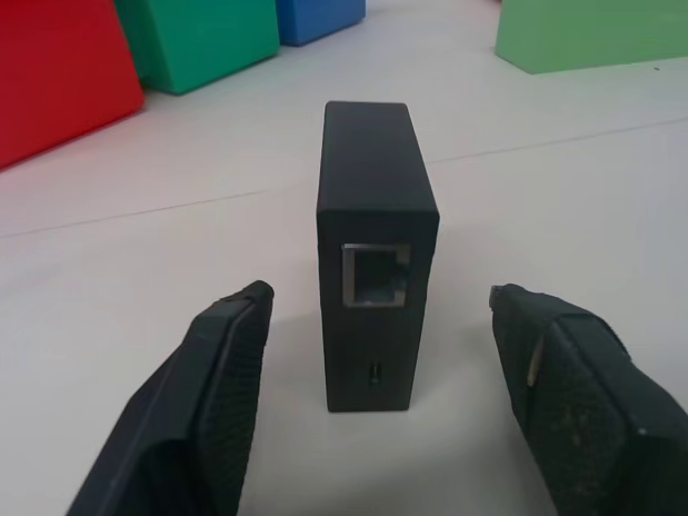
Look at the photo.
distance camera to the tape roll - no tape roll in view
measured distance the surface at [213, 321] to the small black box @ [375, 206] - 0.034 m
